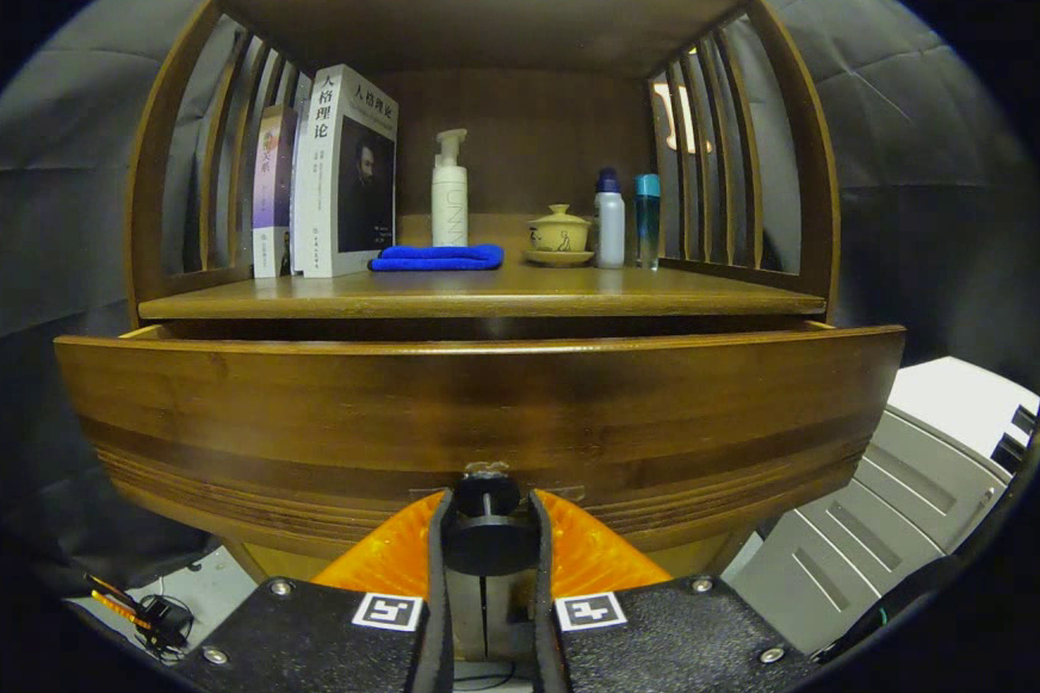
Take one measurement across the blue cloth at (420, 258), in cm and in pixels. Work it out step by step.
Real size: about 14.2 cm
Edge pixels: (373, 259), (502, 257)
Apparent size = sqrt((502 - 373)^2 + (259 - 257)^2) = 129 px
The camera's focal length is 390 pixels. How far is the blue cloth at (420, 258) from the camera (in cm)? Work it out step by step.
Depth = focal length * real size / apparent size = 390 * 14.2 / 129 = 42.9 cm
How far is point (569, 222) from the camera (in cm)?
42.0
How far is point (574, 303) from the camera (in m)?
0.218
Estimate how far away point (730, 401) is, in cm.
14.9
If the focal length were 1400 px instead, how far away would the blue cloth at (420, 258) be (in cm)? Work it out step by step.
Depth = focal length * real size / apparent size = 1400 * 14.2 / 129 = 154.1 cm
